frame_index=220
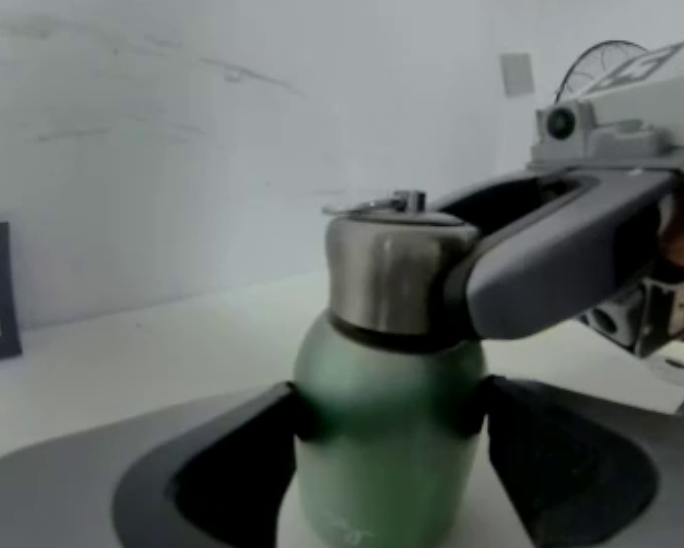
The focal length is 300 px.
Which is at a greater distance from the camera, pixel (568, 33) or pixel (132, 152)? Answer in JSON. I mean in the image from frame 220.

{"value": "pixel (568, 33)"}

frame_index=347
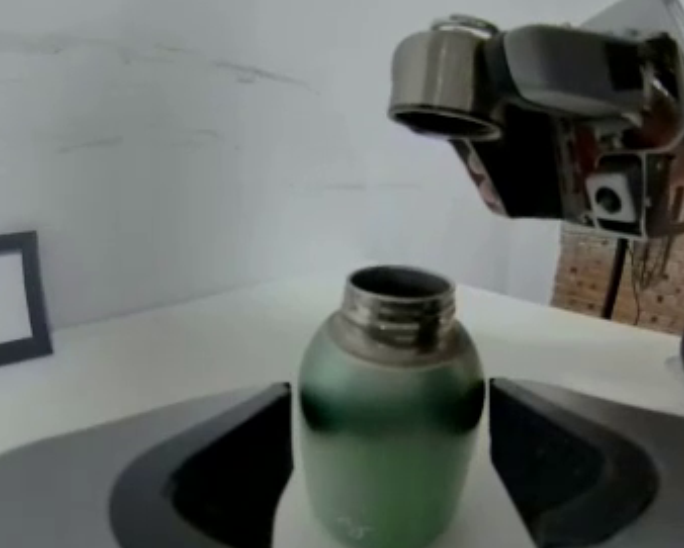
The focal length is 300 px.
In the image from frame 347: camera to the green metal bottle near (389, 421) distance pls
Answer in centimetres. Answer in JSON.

{"value_cm": 9.4}

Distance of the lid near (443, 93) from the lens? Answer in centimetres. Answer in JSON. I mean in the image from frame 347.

{"value_cm": 8.1}

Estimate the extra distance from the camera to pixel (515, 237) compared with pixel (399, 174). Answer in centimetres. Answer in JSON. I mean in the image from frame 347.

{"value_cm": 49.9}

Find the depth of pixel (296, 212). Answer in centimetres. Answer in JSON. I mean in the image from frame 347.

{"value_cm": 44.6}

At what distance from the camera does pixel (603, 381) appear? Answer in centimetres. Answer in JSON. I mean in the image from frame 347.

{"value_cm": 19.9}

